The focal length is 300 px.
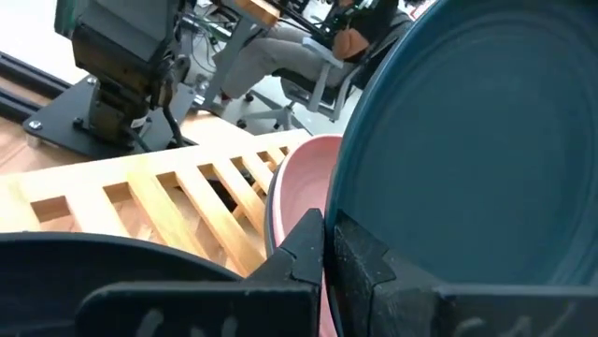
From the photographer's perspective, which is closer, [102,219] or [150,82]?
[102,219]

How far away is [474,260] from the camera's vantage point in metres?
0.140

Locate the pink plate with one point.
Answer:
(298, 187)

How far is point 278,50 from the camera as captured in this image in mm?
1500

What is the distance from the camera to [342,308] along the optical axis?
8.3 centimetres

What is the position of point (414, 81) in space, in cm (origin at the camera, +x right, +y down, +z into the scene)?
(4.2, -3.3, 11.3)

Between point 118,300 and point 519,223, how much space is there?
16.9 cm

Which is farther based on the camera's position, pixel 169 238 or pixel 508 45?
pixel 169 238

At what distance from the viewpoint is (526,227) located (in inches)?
5.79

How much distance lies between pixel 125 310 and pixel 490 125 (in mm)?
144

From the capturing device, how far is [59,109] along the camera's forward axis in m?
0.328

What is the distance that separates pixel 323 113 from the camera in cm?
168.1

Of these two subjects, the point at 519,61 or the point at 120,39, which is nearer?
the point at 519,61

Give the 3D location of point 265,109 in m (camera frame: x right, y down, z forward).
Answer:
(-0.234, -0.404, 2.018)

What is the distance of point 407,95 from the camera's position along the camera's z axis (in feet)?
0.373

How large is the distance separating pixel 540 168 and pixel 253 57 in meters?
1.558

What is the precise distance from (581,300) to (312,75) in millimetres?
1609

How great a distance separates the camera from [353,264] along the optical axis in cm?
7.2
